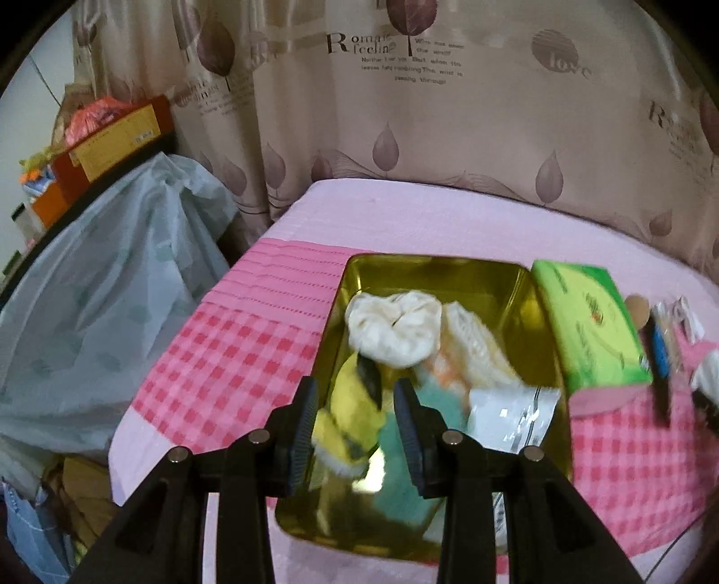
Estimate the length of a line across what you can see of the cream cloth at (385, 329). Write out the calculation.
Real size ≈ 6.6 cm
Edges: (348, 332), (440, 327)
Size in pixels = √((440 − 348)² + (332 − 327)²) = 92 px
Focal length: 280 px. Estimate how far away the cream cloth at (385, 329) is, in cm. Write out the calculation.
Depth = focal length × real size ÷ size in pixels = 280 × 6.6 ÷ 92 = 20.1 cm
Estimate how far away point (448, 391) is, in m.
0.16
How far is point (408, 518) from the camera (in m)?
0.12
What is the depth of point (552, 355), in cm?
16.4
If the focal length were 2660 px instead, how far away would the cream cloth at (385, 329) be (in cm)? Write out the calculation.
Depth = focal length × real size ÷ size in pixels = 2660 × 6.6 ÷ 92 = 190.8 cm
